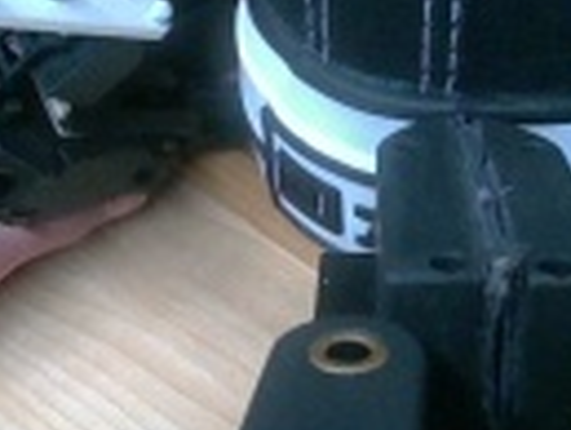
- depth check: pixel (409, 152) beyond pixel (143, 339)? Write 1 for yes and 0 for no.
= 0
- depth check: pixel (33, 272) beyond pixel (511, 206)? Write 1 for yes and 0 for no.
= 1
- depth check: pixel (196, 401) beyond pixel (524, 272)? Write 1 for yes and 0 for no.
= 1
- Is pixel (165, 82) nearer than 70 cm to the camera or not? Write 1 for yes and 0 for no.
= 1
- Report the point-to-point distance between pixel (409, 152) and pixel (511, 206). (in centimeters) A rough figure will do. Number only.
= 2
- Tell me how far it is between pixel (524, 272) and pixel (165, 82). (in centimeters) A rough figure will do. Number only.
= 28
